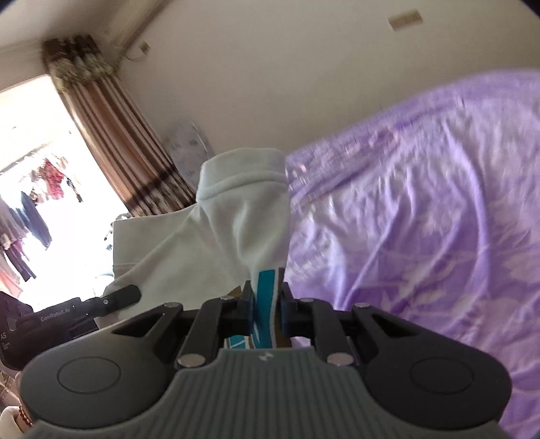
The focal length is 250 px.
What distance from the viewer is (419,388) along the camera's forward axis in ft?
0.133

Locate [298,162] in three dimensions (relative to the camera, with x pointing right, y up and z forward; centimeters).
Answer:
(12.9, 25.6, 99.6)

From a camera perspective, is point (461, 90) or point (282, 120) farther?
point (282, 120)

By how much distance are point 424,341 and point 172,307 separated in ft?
0.280

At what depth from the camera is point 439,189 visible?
0.404 m

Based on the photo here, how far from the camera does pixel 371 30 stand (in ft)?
3.914

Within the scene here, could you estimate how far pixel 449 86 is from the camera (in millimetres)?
673

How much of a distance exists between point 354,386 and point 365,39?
186.2 centimetres

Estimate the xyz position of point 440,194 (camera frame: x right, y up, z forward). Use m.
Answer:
(0.329, 0.060, 0.393)

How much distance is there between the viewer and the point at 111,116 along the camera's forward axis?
1532 mm

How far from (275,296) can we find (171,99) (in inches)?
86.61

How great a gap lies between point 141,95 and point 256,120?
1.131 meters

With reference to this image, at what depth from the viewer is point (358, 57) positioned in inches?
52.63

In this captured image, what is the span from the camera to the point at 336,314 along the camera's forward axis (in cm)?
8.4

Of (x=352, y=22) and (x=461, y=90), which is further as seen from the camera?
(x=352, y=22)

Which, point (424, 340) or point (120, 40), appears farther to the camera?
point (120, 40)

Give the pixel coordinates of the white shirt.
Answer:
(189, 256)

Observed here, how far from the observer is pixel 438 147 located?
0.519 meters
